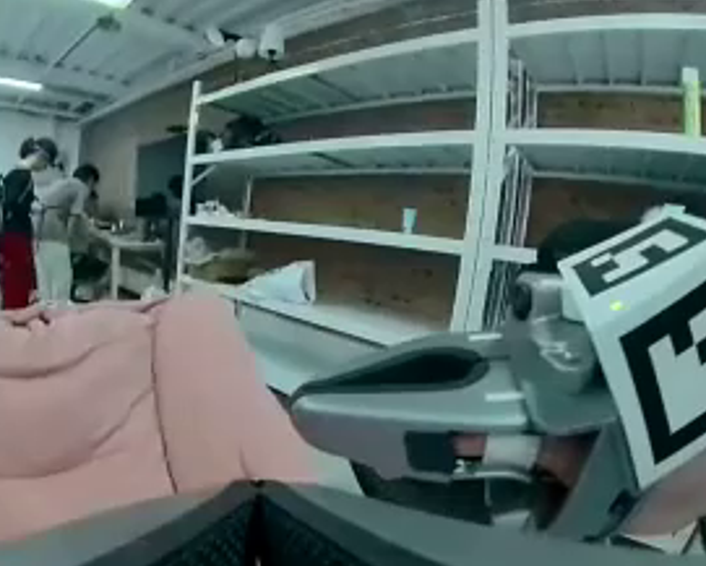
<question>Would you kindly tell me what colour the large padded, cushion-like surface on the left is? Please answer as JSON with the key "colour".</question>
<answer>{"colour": "pink"}</answer>
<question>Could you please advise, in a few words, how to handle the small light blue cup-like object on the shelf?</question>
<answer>Grip gently and keep upright.</answer>
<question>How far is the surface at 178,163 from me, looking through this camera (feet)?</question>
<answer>About 9.8 feet.</answer>
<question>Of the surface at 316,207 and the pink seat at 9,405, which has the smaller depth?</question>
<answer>The pink seat at 9,405.</answer>
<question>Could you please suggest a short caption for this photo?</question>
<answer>Workshop with shelves and robotic gear</answer>
